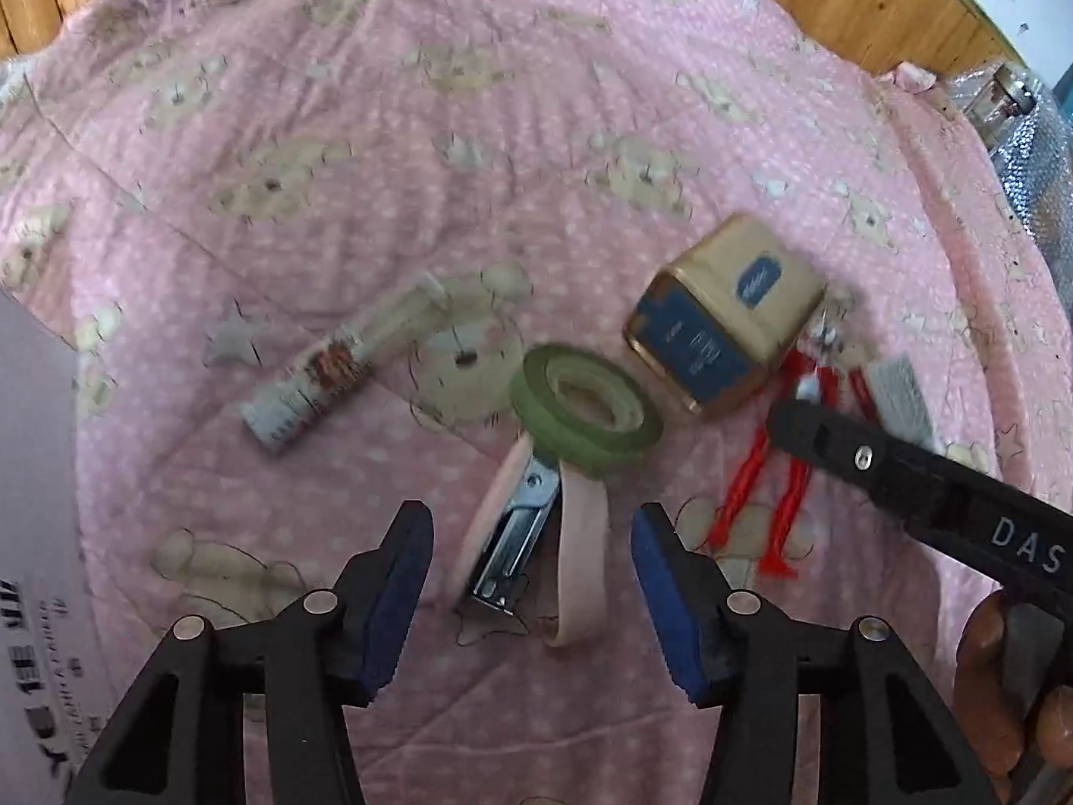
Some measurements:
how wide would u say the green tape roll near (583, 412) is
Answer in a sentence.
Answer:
Edge to edge, the green tape roll near (583, 412) spans 4.9 centimetres.
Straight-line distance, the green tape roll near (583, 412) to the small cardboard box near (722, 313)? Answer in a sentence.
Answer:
The actual distance between the green tape roll near (583, 412) and the small cardboard box near (722, 313) is close to 5.1 centimetres.
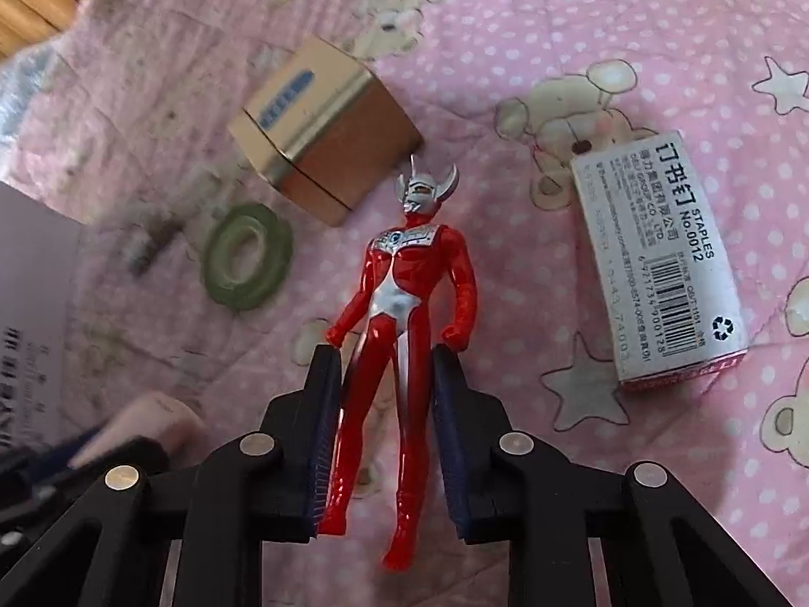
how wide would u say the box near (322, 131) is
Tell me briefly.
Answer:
Edge to edge, the box near (322, 131) spans 5.8 centimetres.
